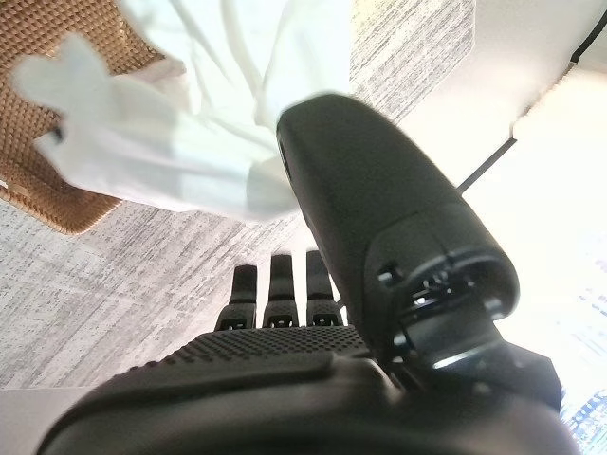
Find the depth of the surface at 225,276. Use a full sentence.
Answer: The z-distance from the camera to the surface at 225,276 is 1.26 meters.
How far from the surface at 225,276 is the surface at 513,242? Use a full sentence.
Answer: distance from the surface at 513,242 to the surface at 225,276 is roughly 1.88 meters
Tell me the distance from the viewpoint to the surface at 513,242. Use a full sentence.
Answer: The surface at 513,242 lies at roughly 1.96 meters from the camera.
